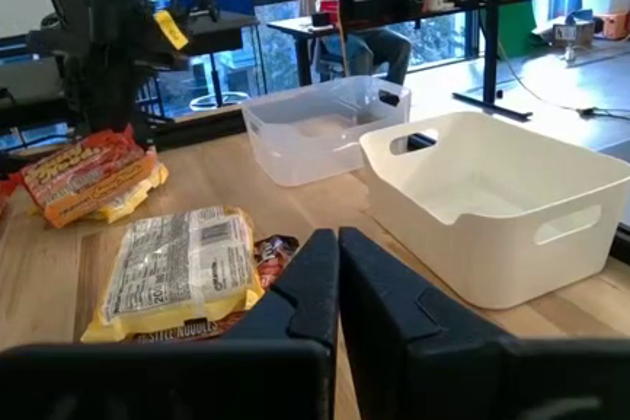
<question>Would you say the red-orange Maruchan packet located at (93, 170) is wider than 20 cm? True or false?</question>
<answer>False.</answer>
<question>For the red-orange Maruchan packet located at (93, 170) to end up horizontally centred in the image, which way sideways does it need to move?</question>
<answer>Right.</answer>
